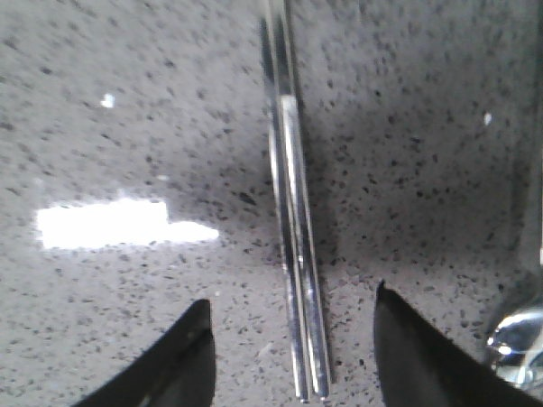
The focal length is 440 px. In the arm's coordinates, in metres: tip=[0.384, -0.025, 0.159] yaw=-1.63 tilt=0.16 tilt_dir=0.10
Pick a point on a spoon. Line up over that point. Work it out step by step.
Spoon: pixel (532, 346)
Spot straight below the gripper: (298, 266)
Gap right in the picture ≈ 0.087 m
Gap up in the picture ≈ -0.033 m
Picture right, in the arm's axes = (cos(yaw), sin(yaw)) = (cos(-1.63), sin(-1.63)) = (-0.059, -0.998)
Picture up, in the arm's axes = (-sin(yaw), cos(yaw)) = (0.998, -0.059)
Move = gap right * picture right + gap up * picture up = 0.087 * (-0.059, -0.998) + (-0.033) * (0.998, -0.059) = (-0.038, -0.085) m
New position = tip + move = (0.384, -0.025) + (-0.038, -0.085) = (0.346, -0.110) m
Distance to move = sqrt((-0.038)^2 + (-0.085)^2) = 0.093 m
Already lined up (within 0.02 m)? 0.093 >= 0.02, so no
